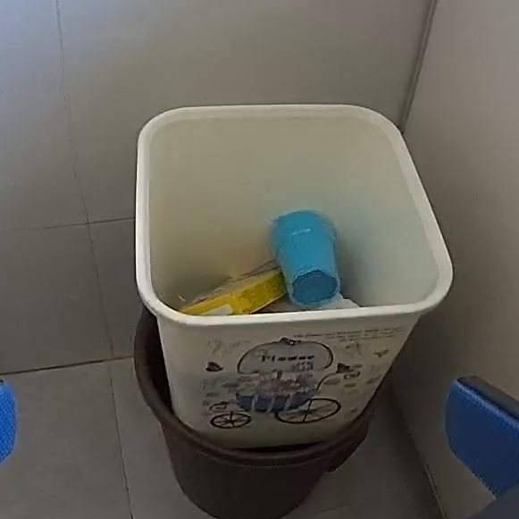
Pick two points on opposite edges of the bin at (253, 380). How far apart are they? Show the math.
Actual size ≈ 29.4 cm
Opposite edges: (293, 105), (293, 444)
Size in the image = 444 - 105 = 339 px
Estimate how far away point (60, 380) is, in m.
0.820
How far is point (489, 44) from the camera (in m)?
0.484
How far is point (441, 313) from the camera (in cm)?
63.1
